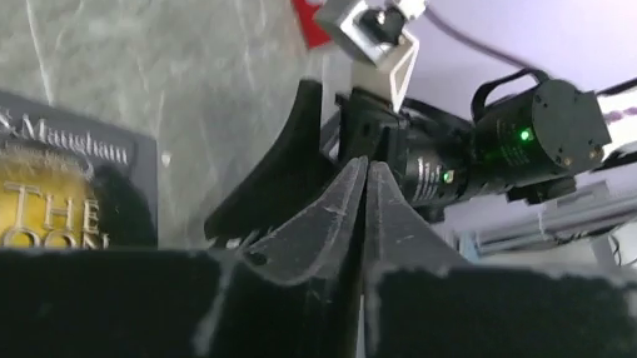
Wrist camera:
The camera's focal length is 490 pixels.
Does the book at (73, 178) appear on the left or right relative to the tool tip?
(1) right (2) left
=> 2
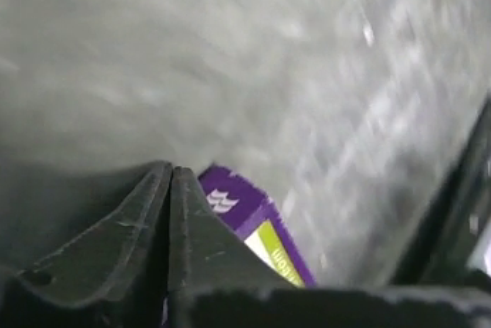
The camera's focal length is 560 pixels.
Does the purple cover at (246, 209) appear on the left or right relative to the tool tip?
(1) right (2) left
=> 1
